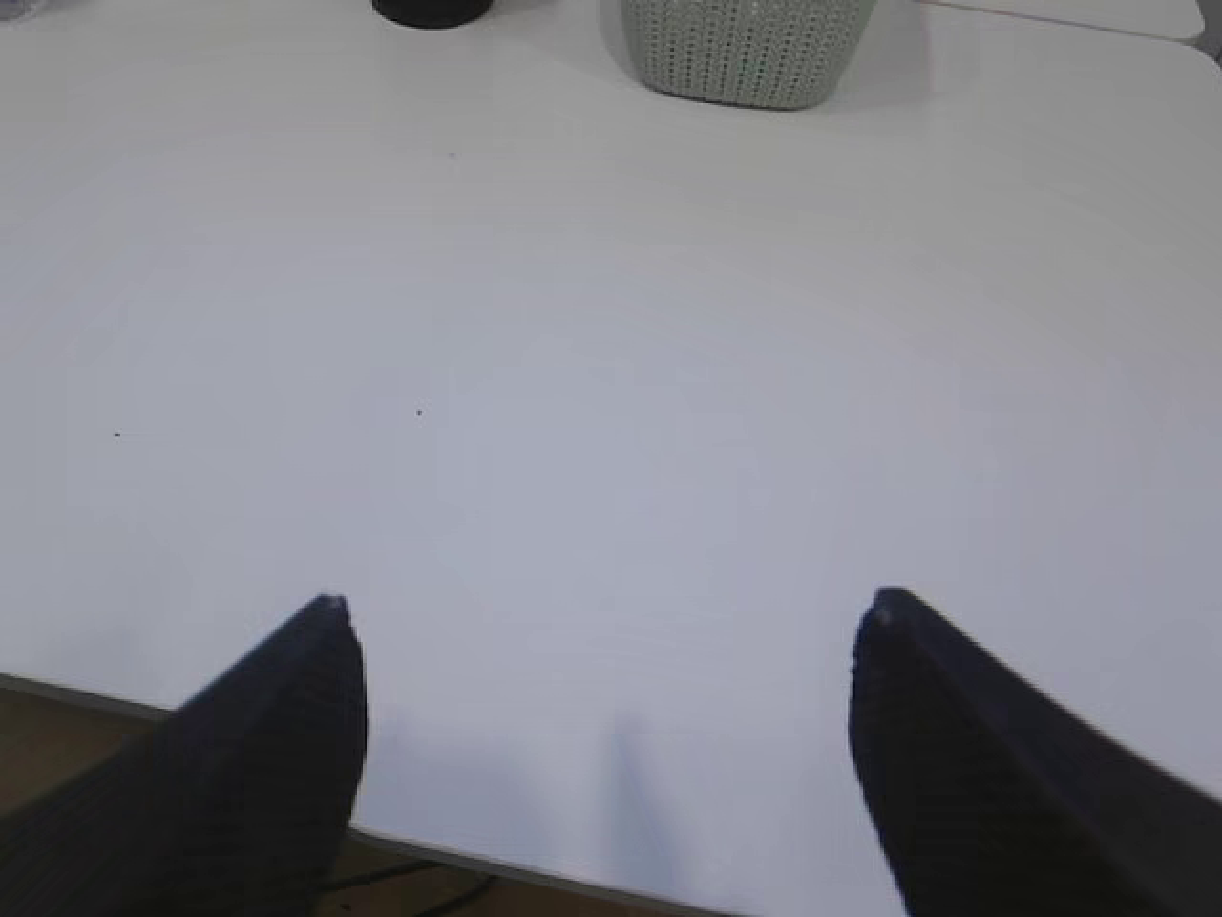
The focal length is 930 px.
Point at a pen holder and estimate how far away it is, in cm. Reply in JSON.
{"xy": [736, 52], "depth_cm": 52.5}
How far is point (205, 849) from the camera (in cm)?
7.5
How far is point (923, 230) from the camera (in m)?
0.499
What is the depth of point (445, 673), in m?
0.335
